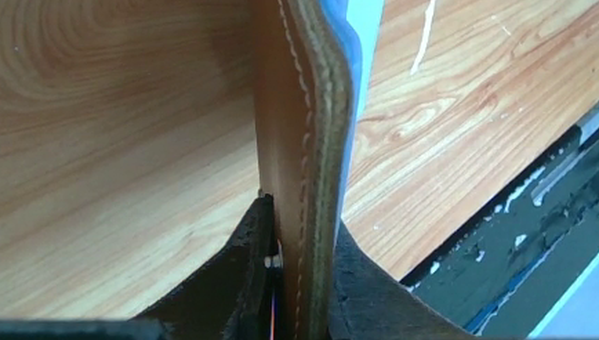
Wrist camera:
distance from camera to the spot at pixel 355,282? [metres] 0.094 m
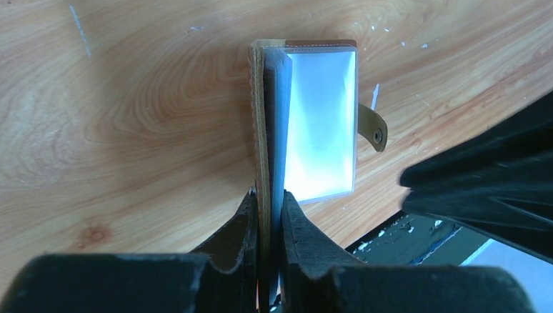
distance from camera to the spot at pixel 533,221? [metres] 0.138 m
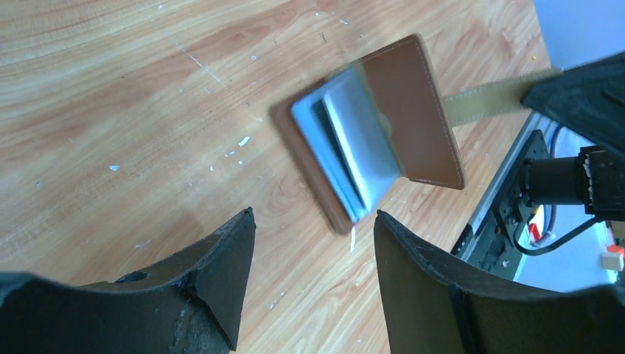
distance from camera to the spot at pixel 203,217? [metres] 0.177 m
